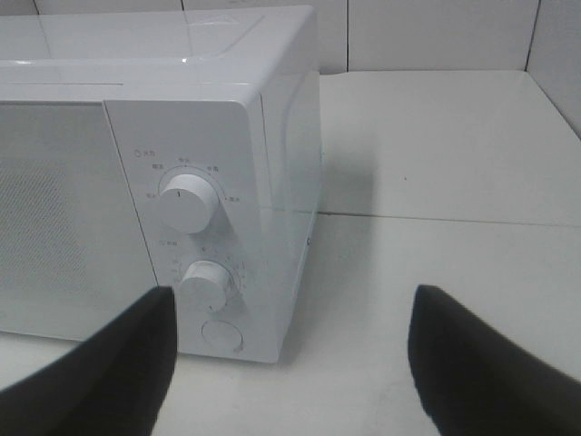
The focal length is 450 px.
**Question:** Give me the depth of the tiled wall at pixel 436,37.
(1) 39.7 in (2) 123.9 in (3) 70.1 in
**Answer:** (1)

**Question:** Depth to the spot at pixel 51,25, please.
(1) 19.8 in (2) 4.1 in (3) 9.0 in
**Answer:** (1)

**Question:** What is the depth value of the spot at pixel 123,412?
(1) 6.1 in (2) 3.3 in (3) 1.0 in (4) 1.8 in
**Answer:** (2)

